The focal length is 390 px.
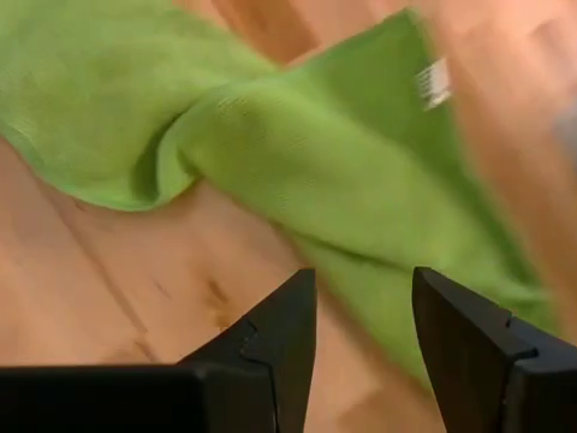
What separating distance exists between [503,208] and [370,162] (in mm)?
102

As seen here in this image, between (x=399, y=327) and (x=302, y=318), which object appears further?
(x=399, y=327)

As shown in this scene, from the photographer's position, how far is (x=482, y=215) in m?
0.23

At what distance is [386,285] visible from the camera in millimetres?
223

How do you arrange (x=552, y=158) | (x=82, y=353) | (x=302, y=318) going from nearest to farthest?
(x=302, y=318), (x=82, y=353), (x=552, y=158)

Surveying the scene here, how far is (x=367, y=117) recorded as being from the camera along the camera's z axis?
0.23m

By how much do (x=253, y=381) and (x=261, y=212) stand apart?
0.563ft

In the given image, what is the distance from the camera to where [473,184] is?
22.3 cm

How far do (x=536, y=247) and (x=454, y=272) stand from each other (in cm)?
7.1

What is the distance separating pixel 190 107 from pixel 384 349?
171mm

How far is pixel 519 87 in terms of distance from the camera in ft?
0.83

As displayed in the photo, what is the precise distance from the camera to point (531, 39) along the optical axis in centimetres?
25.8

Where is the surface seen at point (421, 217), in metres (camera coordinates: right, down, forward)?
(0.078, 0.000, 0.221)

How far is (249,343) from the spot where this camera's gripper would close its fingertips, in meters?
0.05

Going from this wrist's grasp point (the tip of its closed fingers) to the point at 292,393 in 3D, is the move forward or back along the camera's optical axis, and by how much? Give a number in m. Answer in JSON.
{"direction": "back", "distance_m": 0.034}

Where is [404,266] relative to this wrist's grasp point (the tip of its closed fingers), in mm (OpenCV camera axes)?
(44, 10, 113)

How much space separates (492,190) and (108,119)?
0.741 feet

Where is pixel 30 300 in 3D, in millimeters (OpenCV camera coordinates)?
(-137, 45, 224)

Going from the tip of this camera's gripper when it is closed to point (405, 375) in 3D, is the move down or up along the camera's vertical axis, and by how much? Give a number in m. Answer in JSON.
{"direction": "down", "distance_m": 0.078}

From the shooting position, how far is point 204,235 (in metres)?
0.23

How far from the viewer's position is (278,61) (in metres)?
0.25

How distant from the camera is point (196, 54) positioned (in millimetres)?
203

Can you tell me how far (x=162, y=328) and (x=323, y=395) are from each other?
3.90 inches

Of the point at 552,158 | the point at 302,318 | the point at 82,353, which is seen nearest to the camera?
the point at 302,318

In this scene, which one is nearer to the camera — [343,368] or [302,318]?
[302,318]

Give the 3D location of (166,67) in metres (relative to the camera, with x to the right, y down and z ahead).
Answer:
(-0.058, -0.071, 0.195)

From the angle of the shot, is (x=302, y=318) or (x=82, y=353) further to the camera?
(x=82, y=353)
